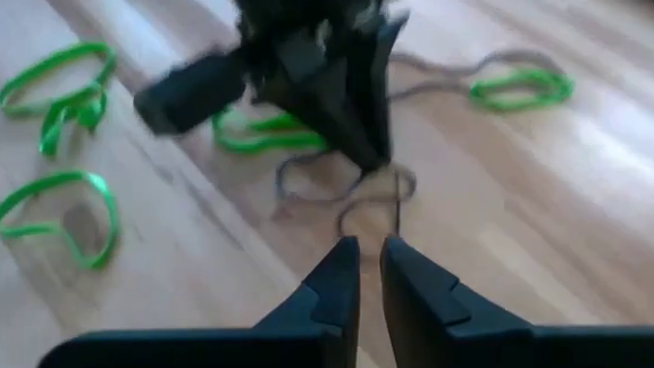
<question>From this vantage point, how far off is point x=653, y=235?
(a) 132 mm (b) 209 mm</question>
<answer>(b) 209 mm</answer>
<question>Which one is deeper in the image, point x=283, y=316 or point x=639, y=115?
(a) point x=283, y=316 (b) point x=639, y=115</question>
<answer>(b) point x=639, y=115</answer>
<question>How far away from the viewer does point x=210, y=65 sit?
(a) 31 mm (b) 66 mm (c) 141 mm</question>
<answer>(c) 141 mm</answer>
<question>At what distance from the camera does point x=282, y=281 appear?
(a) 186 mm (b) 284 mm</question>
<answer>(a) 186 mm</answer>
<question>whether point x=355, y=307 is farther from the viewer than point x=150, y=239
(a) No (b) Yes</question>
<answer>(a) No</answer>
